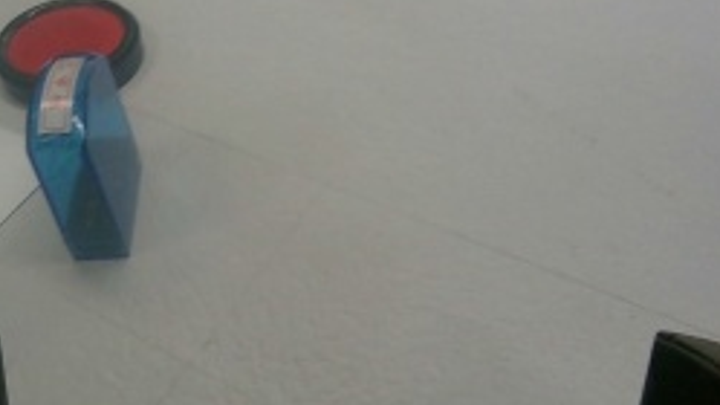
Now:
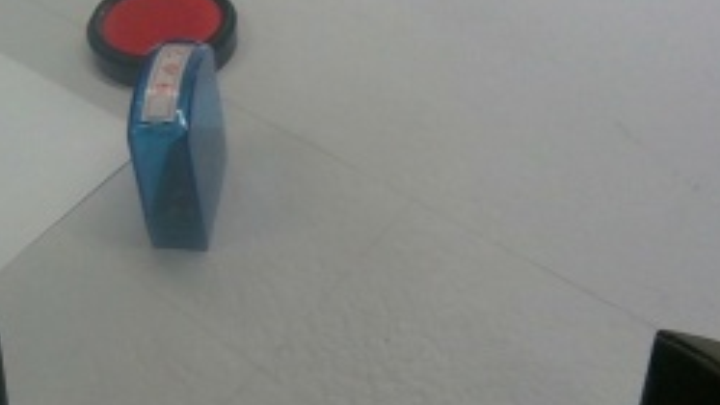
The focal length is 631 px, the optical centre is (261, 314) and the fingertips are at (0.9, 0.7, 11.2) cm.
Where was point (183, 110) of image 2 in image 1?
[79, 119]
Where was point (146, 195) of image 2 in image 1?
[58, 209]
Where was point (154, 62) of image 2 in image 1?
[47, 76]
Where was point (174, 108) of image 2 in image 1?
[70, 118]
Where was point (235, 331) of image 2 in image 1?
[162, 331]
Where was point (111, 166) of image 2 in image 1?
[28, 187]
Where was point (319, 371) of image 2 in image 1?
[247, 360]
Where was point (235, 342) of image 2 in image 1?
[163, 343]
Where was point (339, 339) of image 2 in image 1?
[265, 327]
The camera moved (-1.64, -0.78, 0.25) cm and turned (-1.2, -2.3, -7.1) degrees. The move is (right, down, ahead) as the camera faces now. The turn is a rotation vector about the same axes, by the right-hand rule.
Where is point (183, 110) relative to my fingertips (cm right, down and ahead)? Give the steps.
Same point in image 1: (79, 119)
Lens distortion: small
Without the rotation = (79, 119) rotated by (1.2, 2.3, 7.1) degrees = (131, 87)
Disparity in x = 131 - 183 = -52 px
Pixels from centre = 131 - 261 = -130 px
Depth = (focal length * move right - pixels from centre * move ahead) / disparity = (631 * (-1.64) - (-130) * 0.25) / (-52) = (-1034.84 - (-32.5)) / (-52) = -1002.34 / (-52) = 19.3 cm
Right of the camera = (x - centre x) * depth / focal length = (183 - 261) * 19.3 / 631 = -2.4 cm
Down from the camera = (y - centre y) * depth / focal length = (110 - 314) * 19.3 / 631 = -6.2 cm
Offset = (right, down, depth) - fingertips = (-2.4, -6.2, 19.3) - (0.9, 0.7, 11.2) = (-3.3, -6.9, 8.1) cm
Between the fingers? no
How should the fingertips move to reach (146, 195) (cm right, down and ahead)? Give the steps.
Same point in image 1: (58, 209)
Lens distortion: small
Without the rotation = (58, 209) rotated by (1.2, 2.3, 7.1) degrees = (100, 174)
Disparity in x = 100 - 146 = -46 px
Pixels from centre = 100 - 261 = -161 px
Depth = (focal length * move right - pixels from centre * move ahead) / disparity = (631 * (-1.64) - (-161) * 0.25) / (-46) = (-1034.84 - (-40.25)) / (-46) = -994.59 / (-46) = 21.6 cm
Right of the camera = (x - centre x) * depth / focal length = (146 - 261) * 21.6 / 631 = -3.9 cm
Down from the camera = (y - centre y) * depth / focal length = (195 - 314) * 21.6 / 631 = -4.1 cm
Offset = (right, down, depth) - fingertips = (-3.9, -4.1, 21.6) - (0.9, 0.7, 11.2) = (-4.8, -4.8, 10.4) cm
Between the fingers? no
